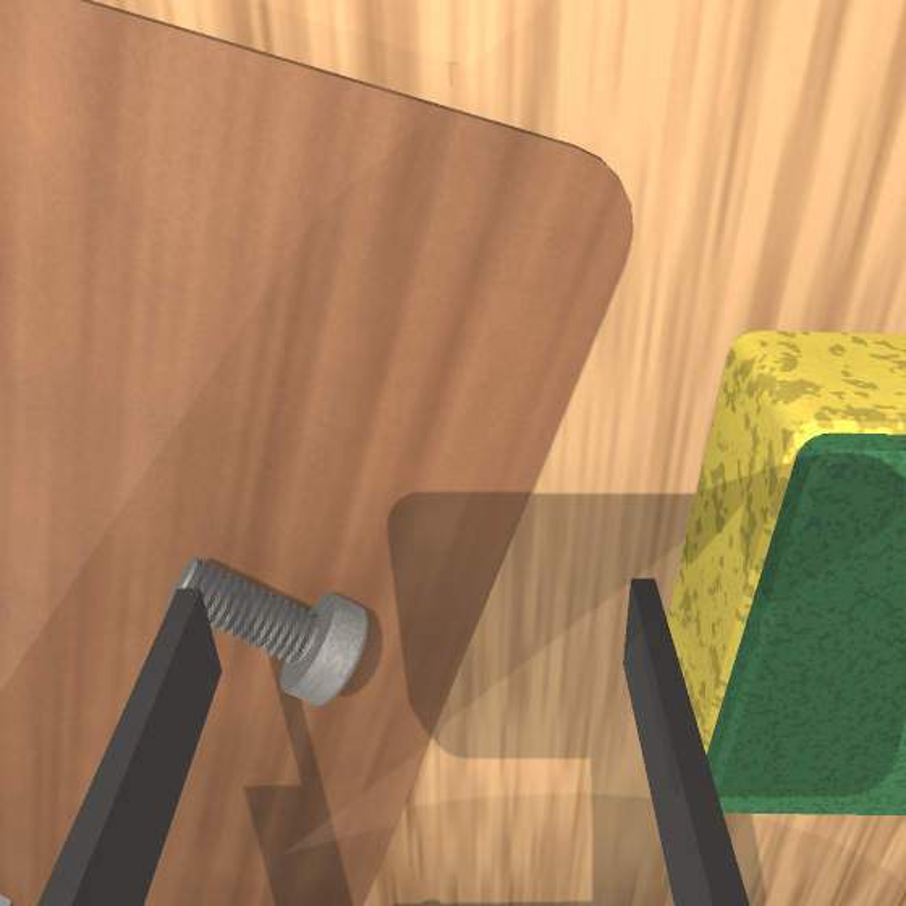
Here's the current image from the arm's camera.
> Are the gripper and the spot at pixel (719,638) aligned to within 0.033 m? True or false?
False.
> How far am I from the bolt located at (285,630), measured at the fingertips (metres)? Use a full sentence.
The gap from the gripper tips to the bolt located at (285,630) is around 0.033 m.
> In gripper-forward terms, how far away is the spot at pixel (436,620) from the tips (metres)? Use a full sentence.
The gripper's remaining advance to be level with the spot at pixel (436,620) is 0.029 m.
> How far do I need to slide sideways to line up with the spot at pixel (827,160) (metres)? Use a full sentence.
The off-center distance of the spot at pixel (827,160) from the gripper centerline is 0.057 m right.
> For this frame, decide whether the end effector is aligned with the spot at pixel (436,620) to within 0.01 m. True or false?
False.
